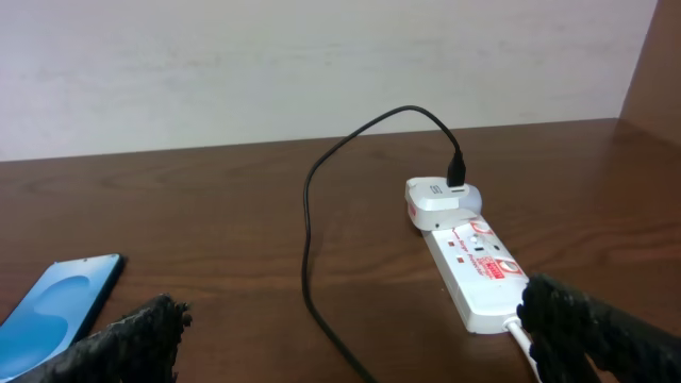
Question: What is the distance between the camera and the surface at [370, 267]?
Answer: about 0.343 m

Question: If you stretched a string from the surface at [603, 115] straight to the surface at [652, 298], how long would it be?
Answer: about 0.467 m

Question: From where the camera sits, does the surface at [498, 209] lie nearer than the surface at [652, 298]?
Answer: no

Question: Which of these two is further from the camera: the surface at [226, 316], the surface at [526, 129]?
Answer: the surface at [526, 129]

